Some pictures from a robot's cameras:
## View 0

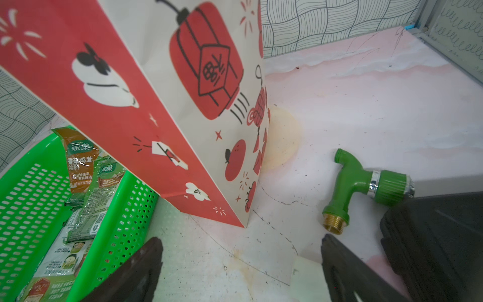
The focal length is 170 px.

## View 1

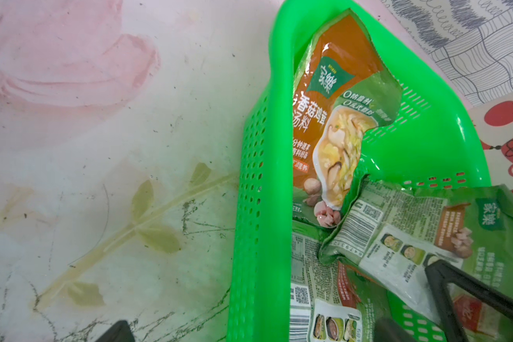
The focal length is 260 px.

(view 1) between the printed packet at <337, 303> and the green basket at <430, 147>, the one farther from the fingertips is the green basket.
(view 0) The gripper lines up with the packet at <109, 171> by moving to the left.
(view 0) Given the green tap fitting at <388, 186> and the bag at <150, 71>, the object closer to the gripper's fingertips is the bag.
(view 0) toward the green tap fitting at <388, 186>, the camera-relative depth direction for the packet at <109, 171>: closer
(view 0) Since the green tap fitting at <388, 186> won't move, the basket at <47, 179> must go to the right in the image to meet it.
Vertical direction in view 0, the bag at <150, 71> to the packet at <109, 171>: down.
